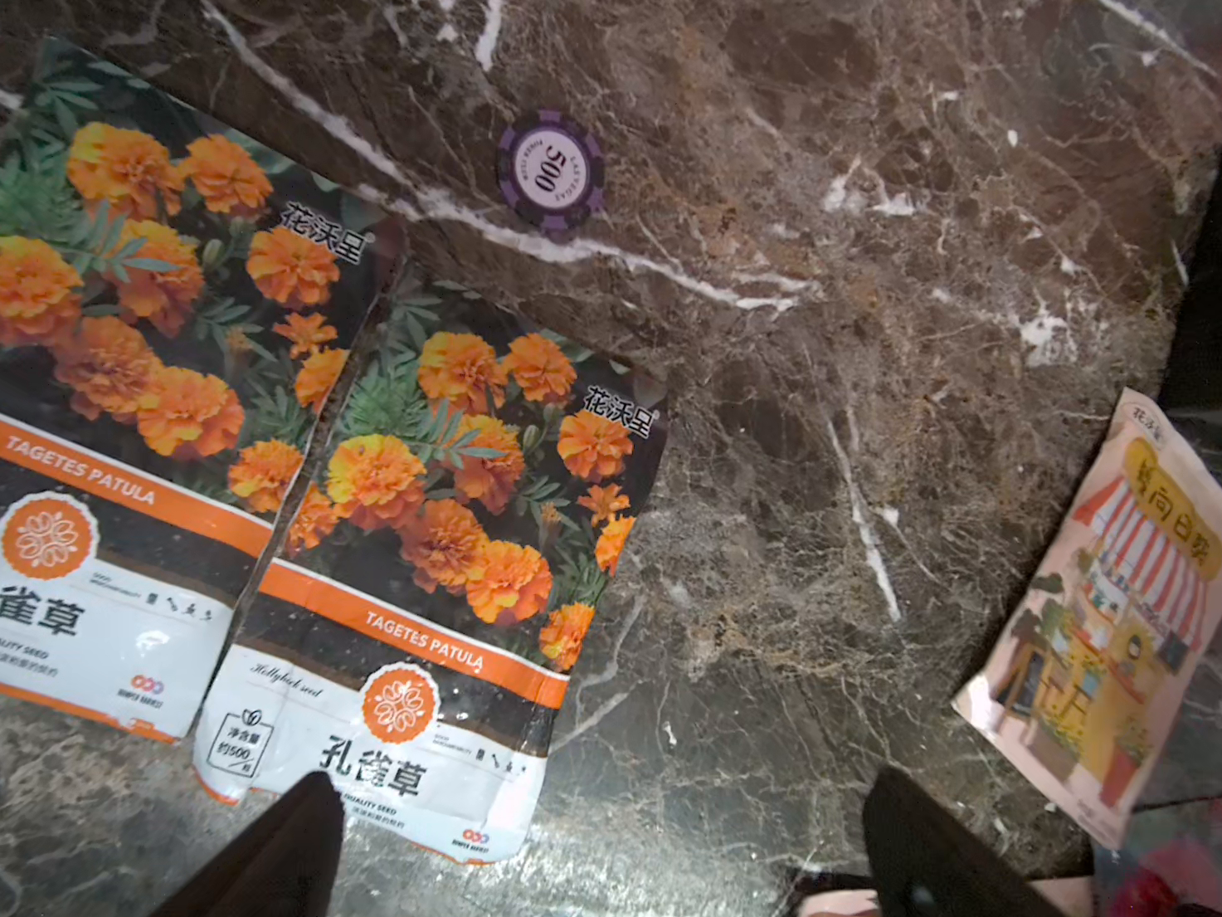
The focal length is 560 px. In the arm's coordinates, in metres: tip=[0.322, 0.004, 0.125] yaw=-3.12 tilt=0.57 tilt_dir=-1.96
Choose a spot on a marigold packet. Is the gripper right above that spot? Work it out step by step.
Marigold packet: pixel (410, 637)
Where the gripper would land: (525, 654)
Error right in the picture: about -0.039 m
Error up in the picture: about 0.008 m
Picture right, in the arm's axes = (cos(yaw), sin(yaw)) = (cos(-3.12), sin(-3.12)) = (-1.000, -0.022)
Picture up, in the arm's axes = (-sin(yaw), cos(yaw)) = (0.022, -1.000)
Move = error right * picture right + error up * picture up = -0.039 * (-1.000, -0.022) + 0.008 * (0.022, -1.000) = (0.039, -0.007) m
Goal = tip + move = (0.322, 0.004) + (0.039, -0.007) = (0.361, -0.003) m
Length of the move = sqrt(0.039^2 + (-0.007)^2) = 0.040 m
Lined up (within 0.02 m)? 0.040 >= 0.02, so no
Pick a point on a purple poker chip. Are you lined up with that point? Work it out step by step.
Purple poker chip: pixel (548, 153)
Where the gripper would land: (525, 654)
Error right in the picture: about 0.008 m
Error up in the picture: about 0.169 m
Picture right, in the arm's axes = (cos(yaw), sin(yaw)) = (cos(-3.12), sin(-3.12)) = (-1.000, -0.022)
Picture up, in the arm's axes = (-sin(yaw), cos(yaw)) = (0.022, -1.000)
Move = error right * picture right + error up * picture up = 0.008 * (-1.000, -0.022) + 0.169 * (0.022, -1.000) = (-0.004, -0.169) m
Goal = tip + move = (0.322, 0.004) + (-0.004, -0.169) = (0.318, -0.165) m
Length of the move = sqrt((-0.004)^2 + (-0.169)^2) = 0.169 m
Lined up (within 0.02 m)? 0.169 >= 0.02, so no
